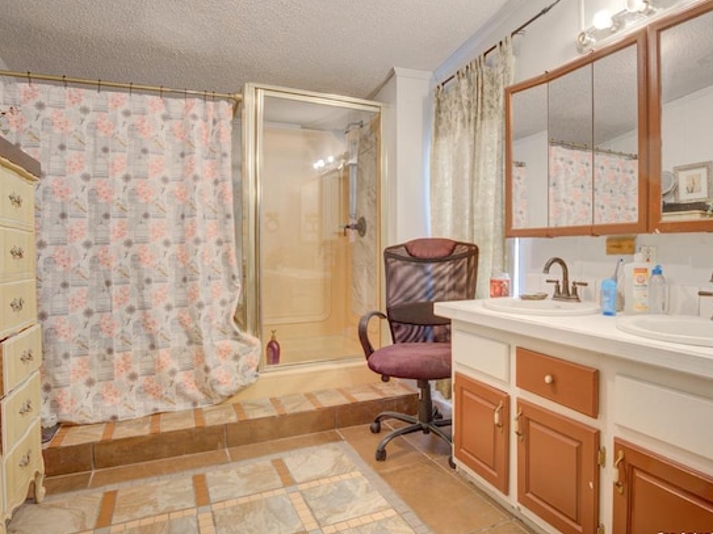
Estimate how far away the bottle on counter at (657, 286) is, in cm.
168.1
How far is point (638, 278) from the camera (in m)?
1.684
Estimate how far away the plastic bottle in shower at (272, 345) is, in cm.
327.8
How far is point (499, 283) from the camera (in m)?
2.355
